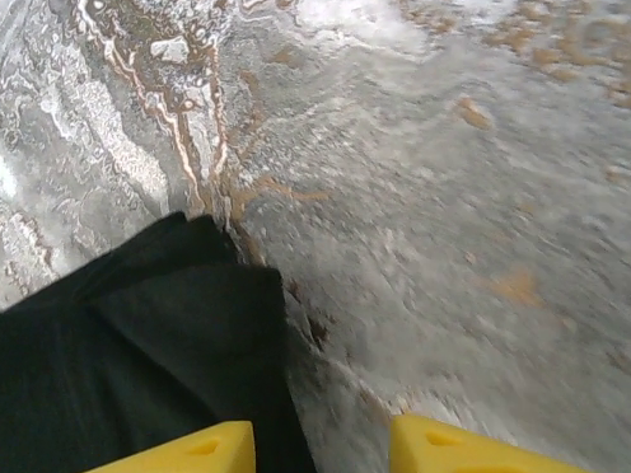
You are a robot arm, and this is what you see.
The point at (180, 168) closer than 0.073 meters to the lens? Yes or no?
no

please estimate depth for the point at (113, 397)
0.117 meters

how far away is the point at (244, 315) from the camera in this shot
0.114 meters

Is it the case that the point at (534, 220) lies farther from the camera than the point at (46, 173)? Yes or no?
no

